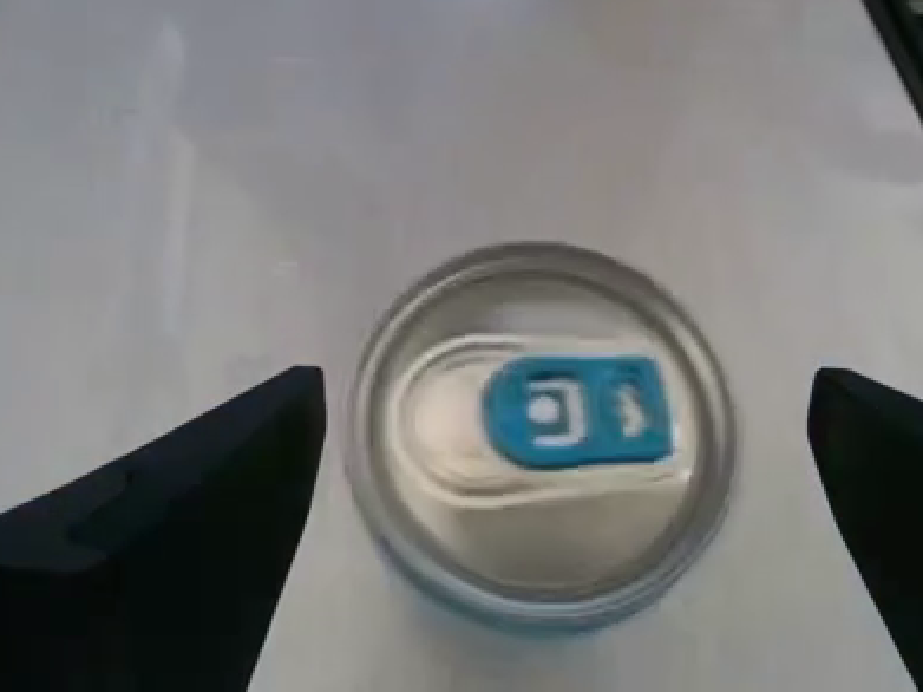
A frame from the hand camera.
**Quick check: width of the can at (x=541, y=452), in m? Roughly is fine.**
0.12

